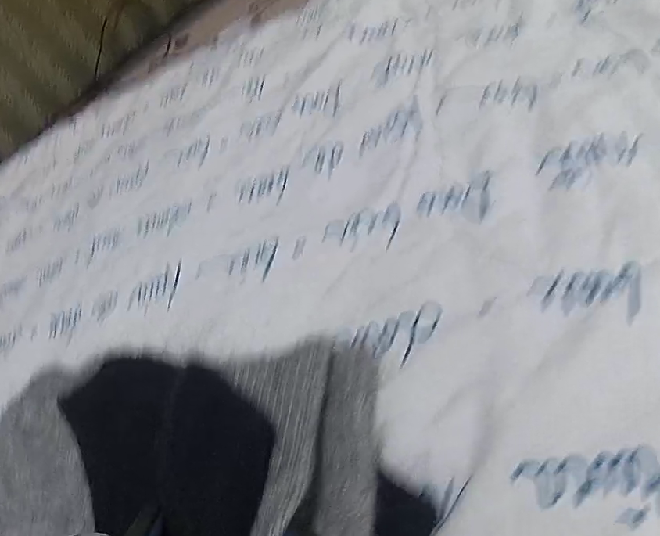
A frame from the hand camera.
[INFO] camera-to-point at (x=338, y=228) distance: 0.260m
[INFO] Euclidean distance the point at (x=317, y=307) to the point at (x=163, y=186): 0.203m
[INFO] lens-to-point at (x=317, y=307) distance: 0.232m
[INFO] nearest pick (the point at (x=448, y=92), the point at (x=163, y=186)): the point at (x=448, y=92)
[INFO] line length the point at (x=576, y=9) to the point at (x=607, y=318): 0.215m
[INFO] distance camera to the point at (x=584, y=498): 0.130m
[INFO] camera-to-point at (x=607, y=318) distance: 0.162m
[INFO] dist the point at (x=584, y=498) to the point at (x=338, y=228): 0.162m
